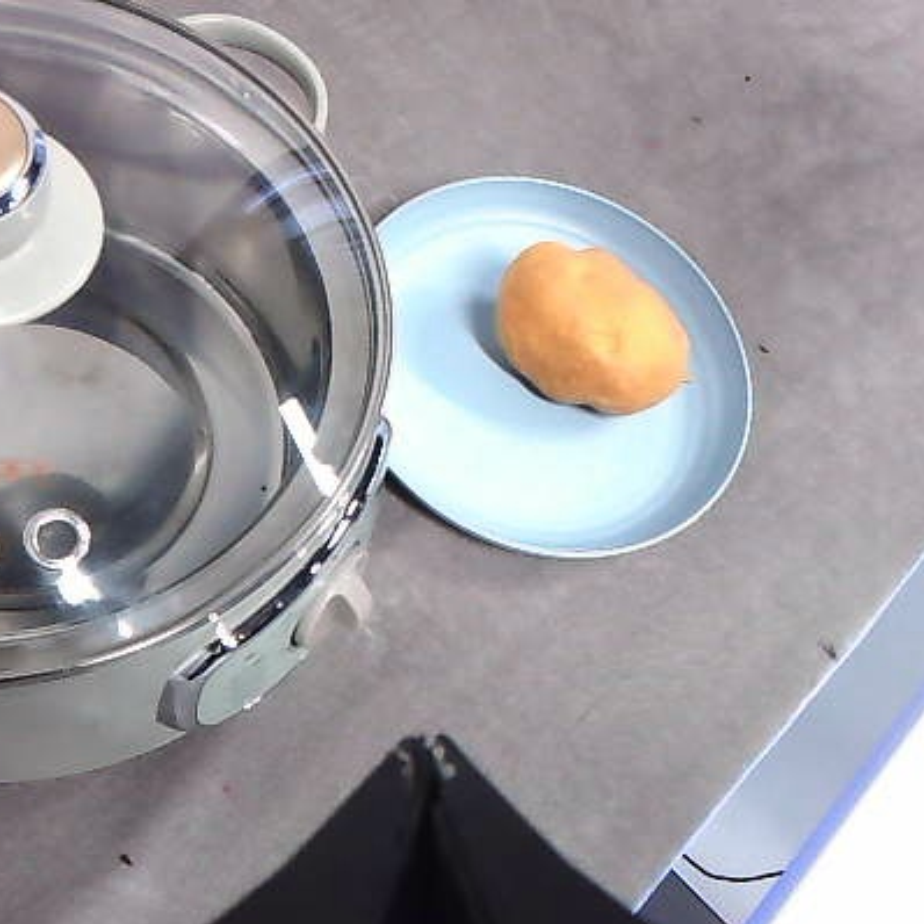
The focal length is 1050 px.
Would a hand coming straight in from the left edge of the frame pass the steamer's horizontal position before reaching the lid's? yes
Would it be wrong to deny that the steamer is to the left of the potato, from the camera's perspective? yes
Suppose the lid is moved to where the potato now sits. Which way does it go in the image, left or right? right
If the potato were picked up and set down right beside the steamer, would it have moved mostly toward the camera or away from the camera? toward the camera
A robot must accept the correct claim about distance to the camera. Which does it accept: the steamer is nearer or the potato is nearer? the steamer is nearer
